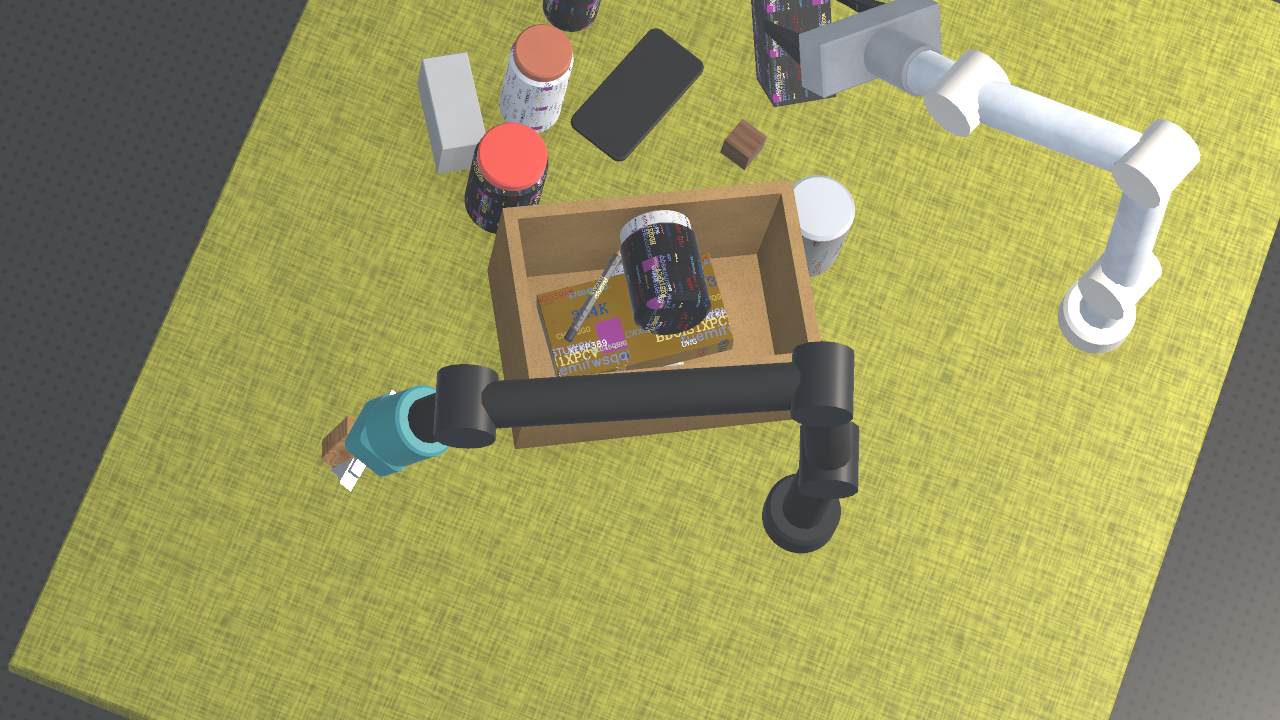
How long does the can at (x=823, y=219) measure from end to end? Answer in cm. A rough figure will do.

Maybe 9 cm.

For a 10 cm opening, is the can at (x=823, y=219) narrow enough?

Yes

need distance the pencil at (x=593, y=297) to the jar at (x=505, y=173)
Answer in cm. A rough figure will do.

Best guess: 16 cm.

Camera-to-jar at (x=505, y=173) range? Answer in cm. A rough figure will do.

Somewhere near 435 cm.

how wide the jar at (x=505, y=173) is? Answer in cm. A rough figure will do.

Looks like 8 cm.

